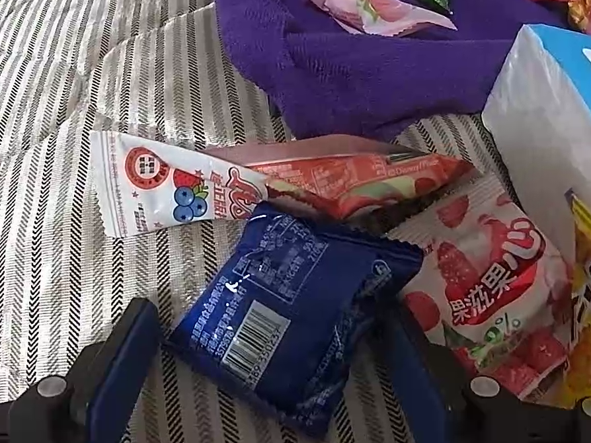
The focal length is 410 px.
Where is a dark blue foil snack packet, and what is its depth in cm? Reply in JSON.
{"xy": [275, 328], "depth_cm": 10.4}
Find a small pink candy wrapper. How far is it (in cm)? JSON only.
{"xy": [357, 3], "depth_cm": 16.1}
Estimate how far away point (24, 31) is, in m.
0.198
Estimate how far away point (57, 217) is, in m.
0.137
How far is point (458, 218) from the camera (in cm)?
12.7
